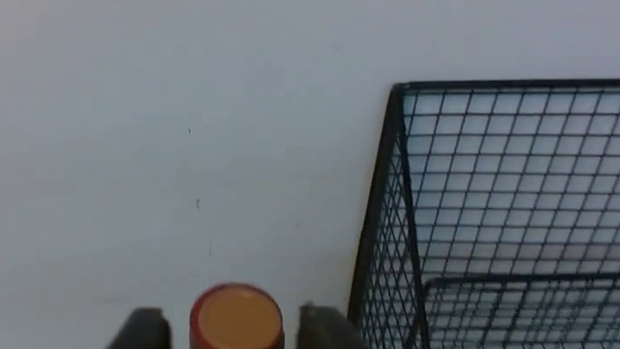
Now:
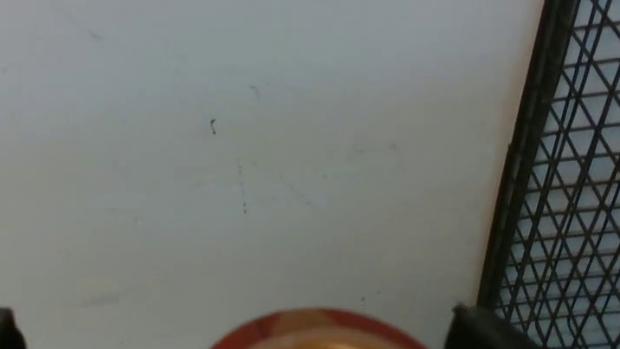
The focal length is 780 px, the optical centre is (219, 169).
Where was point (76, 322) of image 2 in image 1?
[95, 316]
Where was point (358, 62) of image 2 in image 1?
[276, 181]
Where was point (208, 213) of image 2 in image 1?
[184, 256]
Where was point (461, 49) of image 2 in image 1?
[332, 180]
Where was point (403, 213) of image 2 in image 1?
[298, 267]
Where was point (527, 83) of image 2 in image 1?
[368, 200]
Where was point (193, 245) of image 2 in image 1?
[173, 274]
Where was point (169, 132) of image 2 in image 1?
[168, 208]
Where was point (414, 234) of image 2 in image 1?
[305, 280]
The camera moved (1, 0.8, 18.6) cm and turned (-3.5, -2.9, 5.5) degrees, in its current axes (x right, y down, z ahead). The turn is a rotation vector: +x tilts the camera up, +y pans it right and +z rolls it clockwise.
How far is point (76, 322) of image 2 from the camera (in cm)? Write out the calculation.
Match in image 1: (95, 316)
Lens distortion: small
With the camera's turn undone = (95, 316) rotated by (3.5, 2.9, -5.5) degrees = (148, 276)
Parallax in x = 148 - 76 = 72 px
Pixels from centre = 148 - 219 = -71 px
Depth = (focal length * move right - pixels from centre * move ahead) / parallax = (780 * 1 - (-71) * 18.6) / 72 = (780 - (-1320.6)) / 72 = 2100.6 / 72 = 29.2 cm
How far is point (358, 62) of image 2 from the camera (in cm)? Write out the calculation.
Match in image 1: (276, 181)
Lens distortion: small
With the camera's turn undone = (276, 181) rotated by (3.5, 2.9, -5.5) degrees = (315, 126)
Parallax in y = 126 - 62 = 64 px
Pixels from centre = 126 - 169 = -43 px
Depth = (focal length * move down - pixels from centre * move ahead) / parallax = (780 * 0.8 - (-43) * 18.6) / 64 = (624 - (-799.8)) / 64 = 1423.8 / 64 = 22.2 cm
